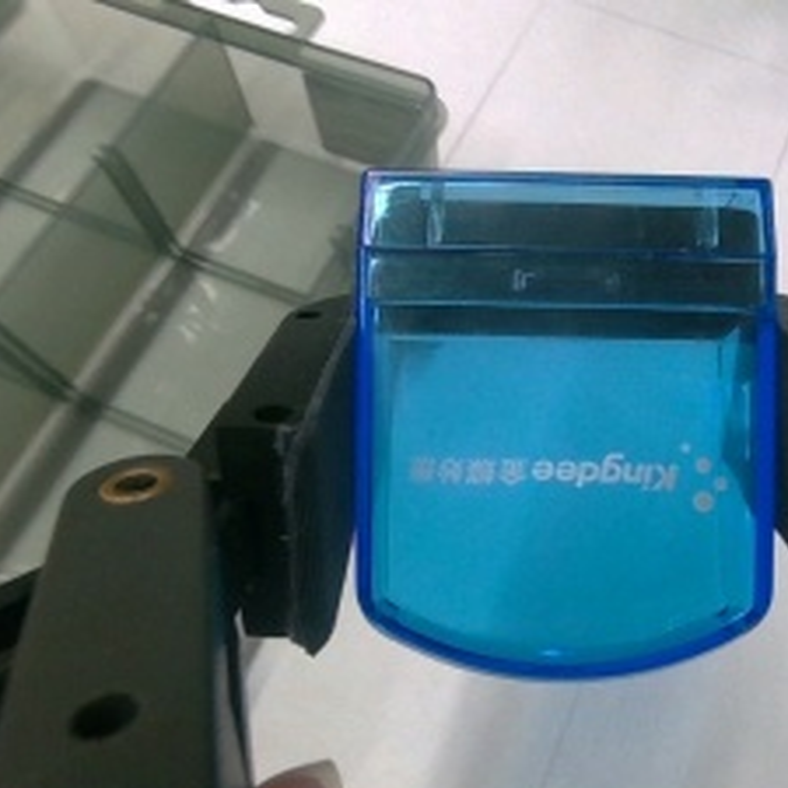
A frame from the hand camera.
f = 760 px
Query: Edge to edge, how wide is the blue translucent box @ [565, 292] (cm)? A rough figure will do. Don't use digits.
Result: five centimetres
